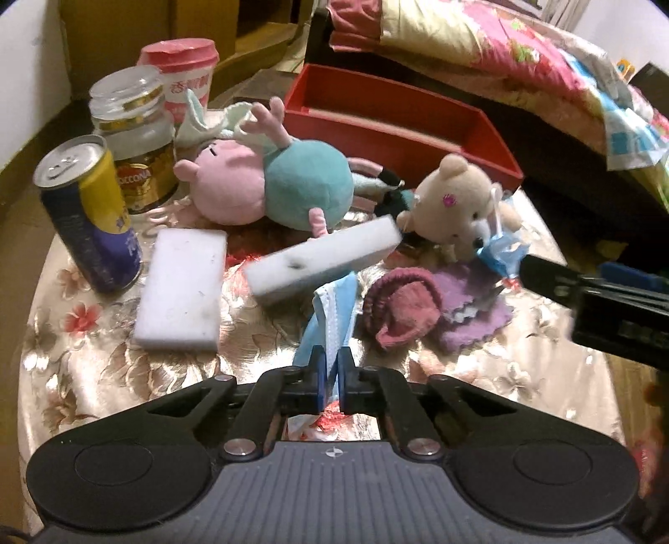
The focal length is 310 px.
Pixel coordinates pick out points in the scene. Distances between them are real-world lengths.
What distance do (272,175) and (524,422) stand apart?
22.3 cm

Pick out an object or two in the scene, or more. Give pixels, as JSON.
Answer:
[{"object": "blue face mask", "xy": [330, 318]}]

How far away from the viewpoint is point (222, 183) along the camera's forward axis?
0.715ft

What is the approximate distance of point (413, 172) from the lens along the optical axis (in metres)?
0.323

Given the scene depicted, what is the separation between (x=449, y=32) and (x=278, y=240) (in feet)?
1.645

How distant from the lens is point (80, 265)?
0.169 m

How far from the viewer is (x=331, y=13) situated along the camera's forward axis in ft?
1.362

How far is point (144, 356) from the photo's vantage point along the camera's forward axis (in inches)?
7.28

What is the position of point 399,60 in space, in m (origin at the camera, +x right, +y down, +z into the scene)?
(0.124, -0.415, 0.472)

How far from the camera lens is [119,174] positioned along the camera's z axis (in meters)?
0.197

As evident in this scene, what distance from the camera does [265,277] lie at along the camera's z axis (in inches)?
7.10

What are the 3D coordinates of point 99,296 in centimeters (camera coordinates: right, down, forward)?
(-18.7, 1.2, 19.8)

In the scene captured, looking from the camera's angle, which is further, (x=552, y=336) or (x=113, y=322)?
(x=552, y=336)

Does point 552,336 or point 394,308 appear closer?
point 394,308

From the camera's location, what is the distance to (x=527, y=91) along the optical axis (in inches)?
18.10

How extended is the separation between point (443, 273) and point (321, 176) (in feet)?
0.437

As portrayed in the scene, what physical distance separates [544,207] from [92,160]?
94.4 cm
